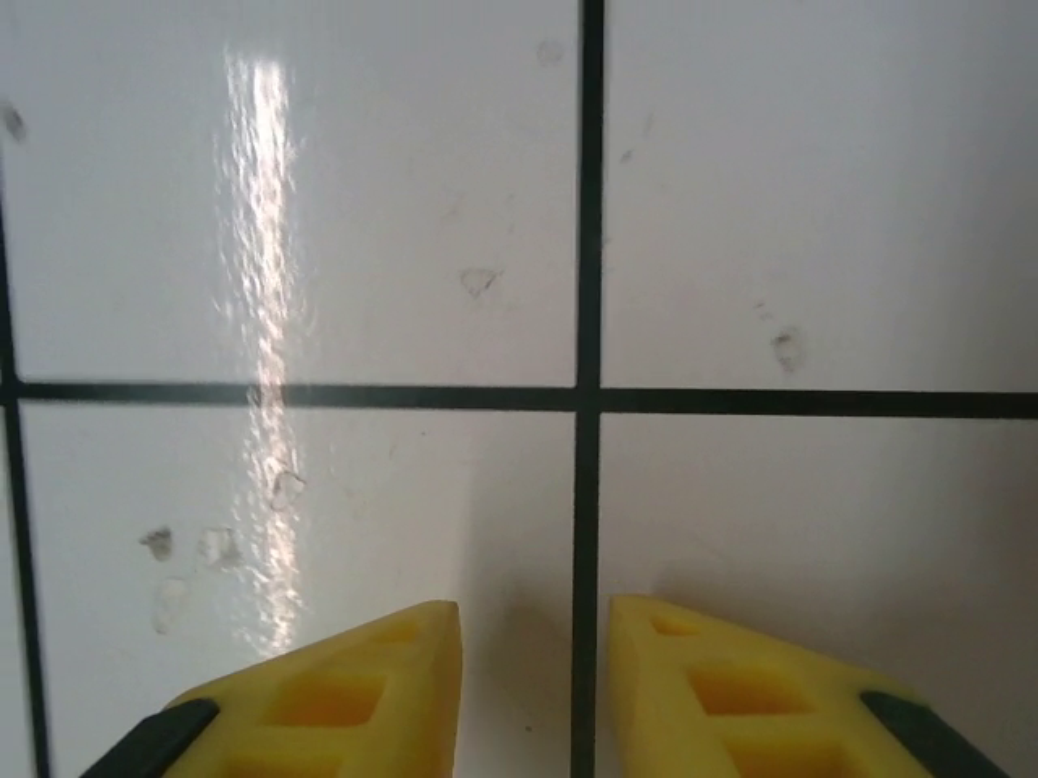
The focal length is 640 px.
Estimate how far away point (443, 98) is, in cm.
9.7
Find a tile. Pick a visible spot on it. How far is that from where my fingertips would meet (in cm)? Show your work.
Where the fingertips would meet: pixel (532, 631), depth ≈ 9.3 cm
Tile: pixel (289, 527), depth ≈ 10.8 cm
Ahead = object depth - fingertip depth = 10.8 - 9.3 = 1.5 cm
Right of the fingertips ≈ -4.1 cm
Down from the fingertips ≈ -1.2 cm
Straight-line distance = √(ahead² + right² + down²) = √(1.5² + (-4.1)² + (-1.2)²) = 4.5 cm
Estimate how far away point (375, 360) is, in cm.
10.3
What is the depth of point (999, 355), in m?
0.09
